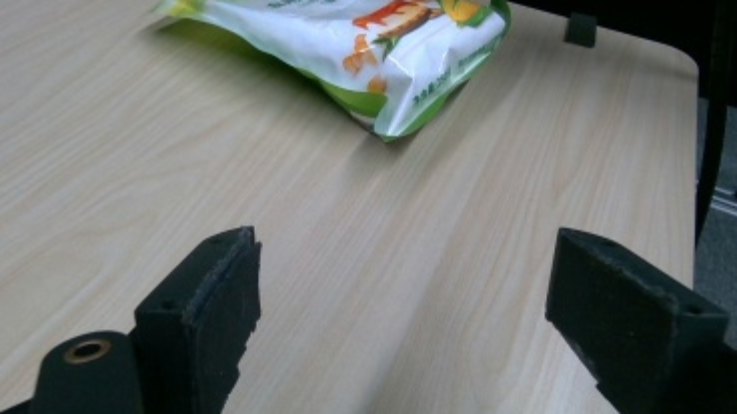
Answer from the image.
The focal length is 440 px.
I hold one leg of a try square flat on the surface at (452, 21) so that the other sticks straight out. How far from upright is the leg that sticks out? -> 16°
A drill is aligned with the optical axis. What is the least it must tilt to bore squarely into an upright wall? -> 50°
